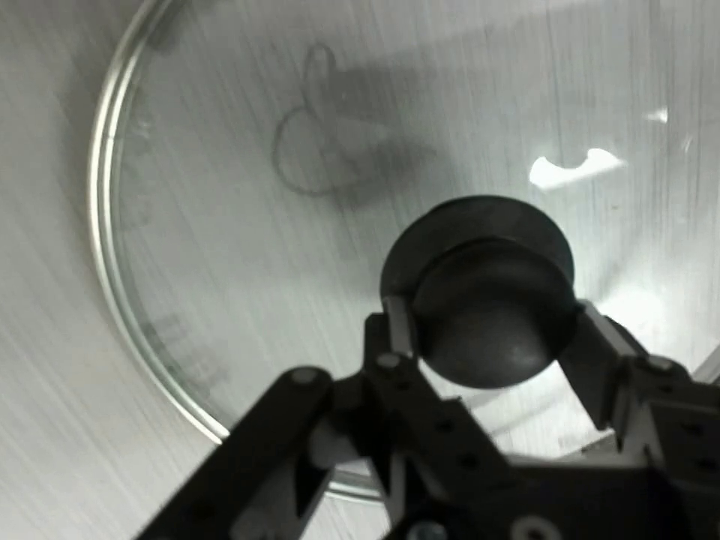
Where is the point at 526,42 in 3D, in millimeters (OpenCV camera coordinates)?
(60, -82, 196)

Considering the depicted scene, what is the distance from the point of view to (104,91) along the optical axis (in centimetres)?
18.1

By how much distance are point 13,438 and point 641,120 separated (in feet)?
0.95

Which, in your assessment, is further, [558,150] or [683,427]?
[558,150]

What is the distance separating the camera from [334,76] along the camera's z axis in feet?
0.63

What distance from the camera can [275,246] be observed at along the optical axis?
21.7 cm

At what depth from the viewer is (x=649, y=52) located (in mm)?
203

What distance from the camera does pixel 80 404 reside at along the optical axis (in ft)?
0.78

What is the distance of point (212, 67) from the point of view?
0.19m

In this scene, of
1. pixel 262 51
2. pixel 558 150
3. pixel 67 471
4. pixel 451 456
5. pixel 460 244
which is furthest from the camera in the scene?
pixel 67 471

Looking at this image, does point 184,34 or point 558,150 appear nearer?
point 184,34

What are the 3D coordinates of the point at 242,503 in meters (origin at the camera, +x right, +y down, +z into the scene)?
(-0.018, 0.036, 0.085)

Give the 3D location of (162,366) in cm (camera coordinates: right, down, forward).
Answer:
(-8.1, 4.0, 23.1)

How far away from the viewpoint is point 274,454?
0.313ft

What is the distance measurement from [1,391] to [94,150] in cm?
11.3

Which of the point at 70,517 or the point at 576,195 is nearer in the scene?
the point at 576,195

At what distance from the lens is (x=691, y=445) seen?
0.09 metres

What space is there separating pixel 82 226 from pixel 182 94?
2.41 inches

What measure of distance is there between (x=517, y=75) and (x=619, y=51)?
0.131 ft

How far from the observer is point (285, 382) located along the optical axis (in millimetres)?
117

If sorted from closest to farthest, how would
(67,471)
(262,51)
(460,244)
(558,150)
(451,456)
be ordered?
(451,456) < (460,244) < (262,51) < (558,150) < (67,471)

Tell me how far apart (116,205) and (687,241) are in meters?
0.24

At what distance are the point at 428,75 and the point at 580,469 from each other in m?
0.15
